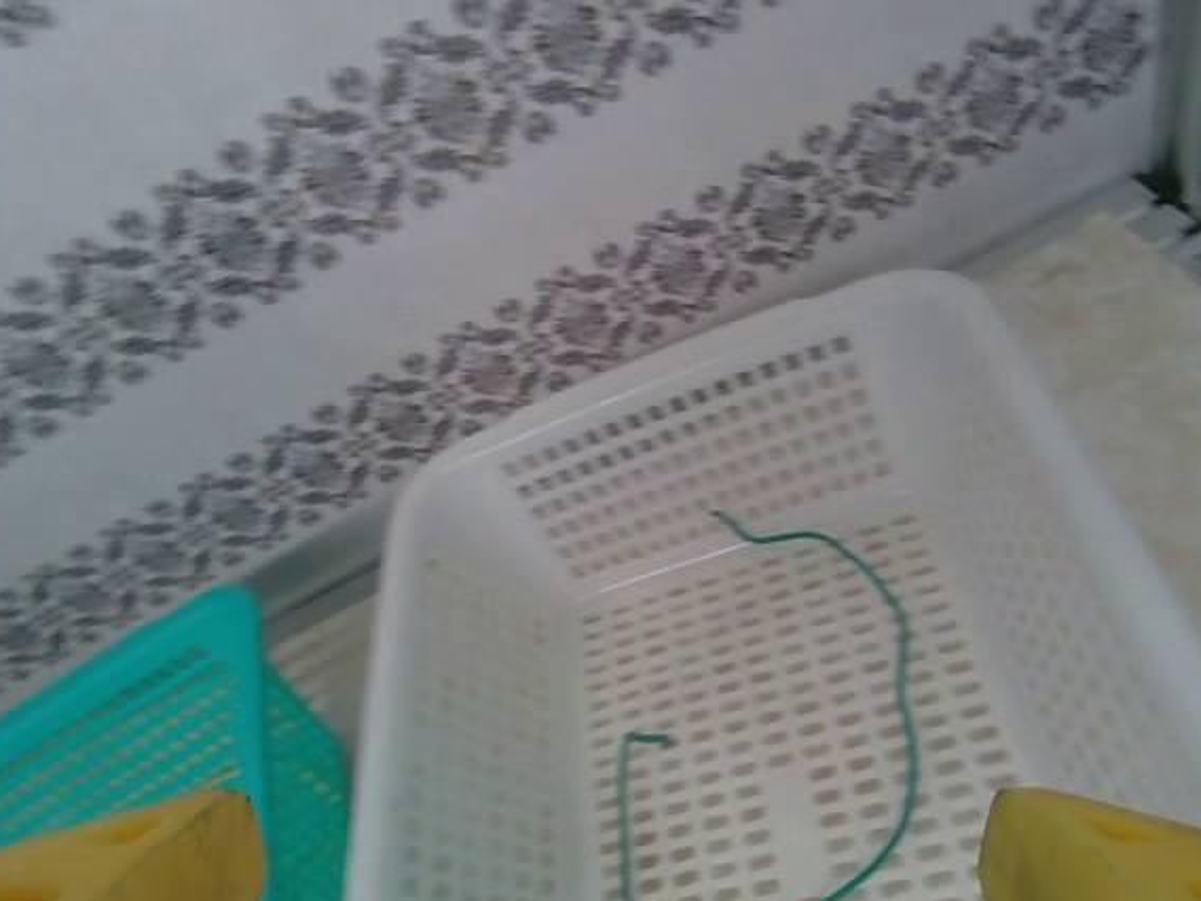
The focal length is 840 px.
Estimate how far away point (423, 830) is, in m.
0.301
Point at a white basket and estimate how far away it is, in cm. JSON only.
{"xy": [567, 608], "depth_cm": 42.3}
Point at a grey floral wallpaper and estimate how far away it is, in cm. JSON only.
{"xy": [417, 125], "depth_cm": 36.7}
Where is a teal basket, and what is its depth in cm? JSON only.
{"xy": [182, 709], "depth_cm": 42.9}
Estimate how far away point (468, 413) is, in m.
0.487
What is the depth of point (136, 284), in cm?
38.8
